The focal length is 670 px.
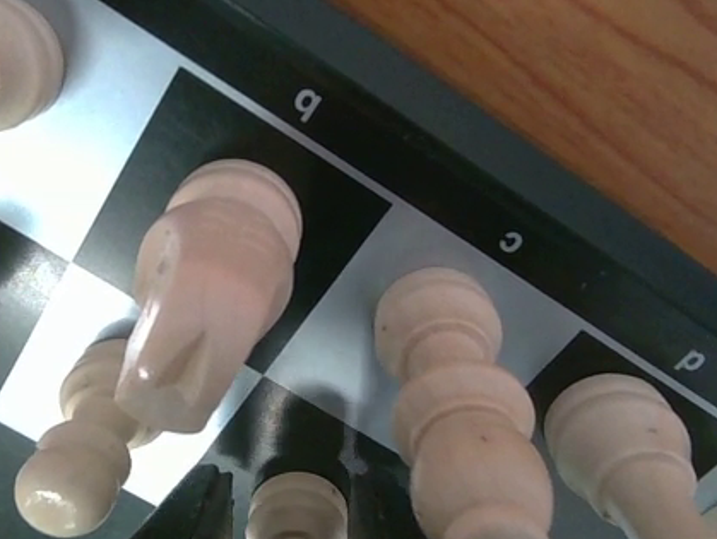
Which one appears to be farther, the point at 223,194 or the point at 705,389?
the point at 705,389

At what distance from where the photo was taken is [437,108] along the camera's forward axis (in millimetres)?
82

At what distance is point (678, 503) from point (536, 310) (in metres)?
0.028

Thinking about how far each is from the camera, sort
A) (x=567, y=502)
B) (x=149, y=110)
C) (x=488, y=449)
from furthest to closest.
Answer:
1. (x=567, y=502)
2. (x=149, y=110)
3. (x=488, y=449)

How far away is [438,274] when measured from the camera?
0.088 m

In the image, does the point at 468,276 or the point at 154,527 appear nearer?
the point at 154,527

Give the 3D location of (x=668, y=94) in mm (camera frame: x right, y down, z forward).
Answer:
(43, -25, 99)

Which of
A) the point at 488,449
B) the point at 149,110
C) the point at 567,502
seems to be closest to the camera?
the point at 488,449

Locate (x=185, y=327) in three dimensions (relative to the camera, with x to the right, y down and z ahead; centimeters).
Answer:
(-1.4, 0.5, 5.2)

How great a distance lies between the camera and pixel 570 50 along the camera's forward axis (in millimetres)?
96

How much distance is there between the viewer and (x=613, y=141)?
10.1cm

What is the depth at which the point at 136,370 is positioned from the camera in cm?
5.4

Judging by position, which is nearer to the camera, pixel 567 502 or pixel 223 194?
pixel 223 194

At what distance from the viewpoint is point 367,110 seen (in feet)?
0.269

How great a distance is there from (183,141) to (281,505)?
5.5 centimetres

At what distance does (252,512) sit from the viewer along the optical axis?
103mm

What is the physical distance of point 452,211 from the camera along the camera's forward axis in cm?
8.7

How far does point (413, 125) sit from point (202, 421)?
45 millimetres

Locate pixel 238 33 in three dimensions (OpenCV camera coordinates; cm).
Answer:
(-1.4, -2.8, 7.8)

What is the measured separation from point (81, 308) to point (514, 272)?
60mm

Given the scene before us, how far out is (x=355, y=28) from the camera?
3.09 inches

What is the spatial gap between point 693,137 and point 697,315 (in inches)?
1.04
